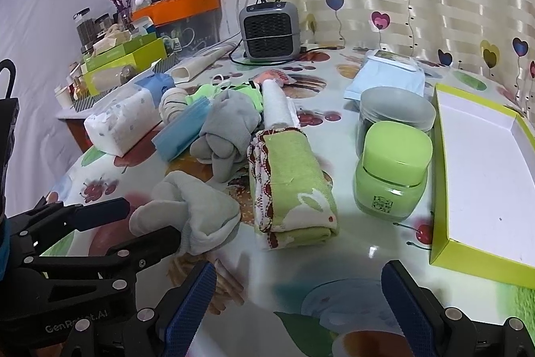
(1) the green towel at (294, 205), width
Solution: about 2.2 inches
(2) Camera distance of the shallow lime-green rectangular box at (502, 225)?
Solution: about 6.4 inches
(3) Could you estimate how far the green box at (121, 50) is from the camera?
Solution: about 17.2 inches
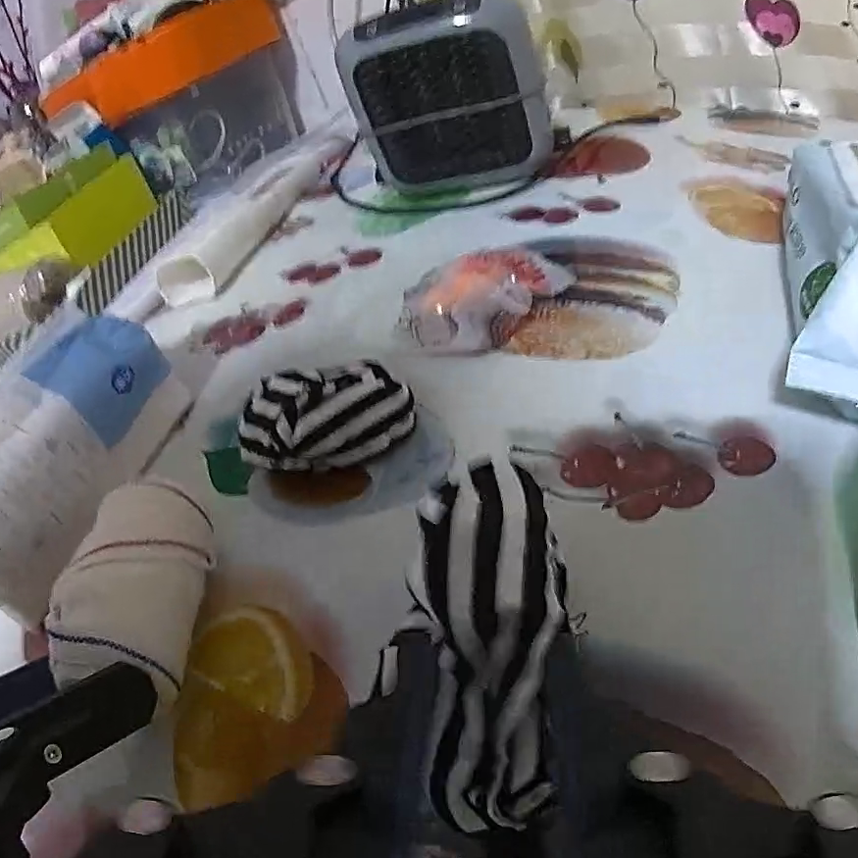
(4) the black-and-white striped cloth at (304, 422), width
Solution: about 1.4 inches
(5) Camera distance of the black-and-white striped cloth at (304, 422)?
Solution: about 8.0 inches
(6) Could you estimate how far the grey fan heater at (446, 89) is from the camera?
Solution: about 11.6 inches
